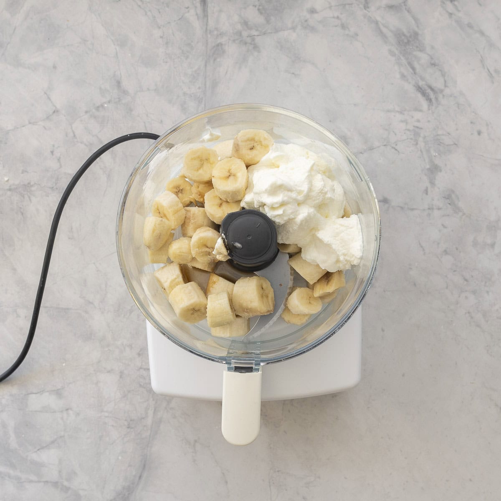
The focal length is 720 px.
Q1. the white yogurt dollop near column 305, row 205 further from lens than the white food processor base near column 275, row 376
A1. no

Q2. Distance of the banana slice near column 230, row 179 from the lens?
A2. 530 millimeters

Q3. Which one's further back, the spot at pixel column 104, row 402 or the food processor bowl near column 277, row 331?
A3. the spot at pixel column 104, row 402

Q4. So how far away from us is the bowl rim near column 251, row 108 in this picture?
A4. 596 millimeters

